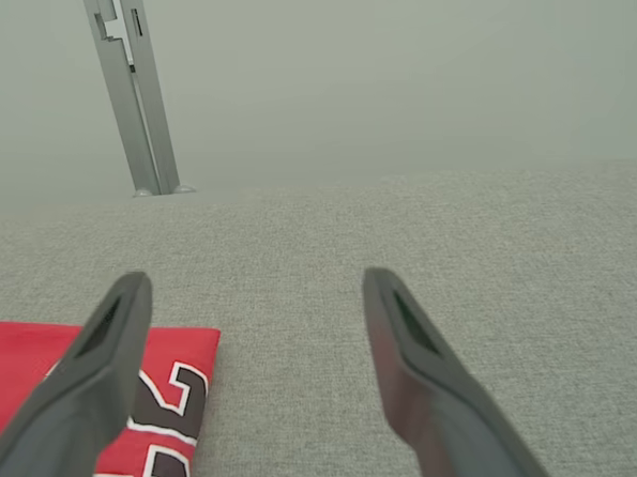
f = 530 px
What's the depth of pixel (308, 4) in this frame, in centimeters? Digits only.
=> 70.0
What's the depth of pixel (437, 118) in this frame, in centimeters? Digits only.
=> 78.9
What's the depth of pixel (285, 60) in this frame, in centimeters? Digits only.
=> 73.4
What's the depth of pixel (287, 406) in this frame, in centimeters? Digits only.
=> 24.5
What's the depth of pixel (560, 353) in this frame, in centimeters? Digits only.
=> 27.3
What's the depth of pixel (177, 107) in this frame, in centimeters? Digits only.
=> 75.5
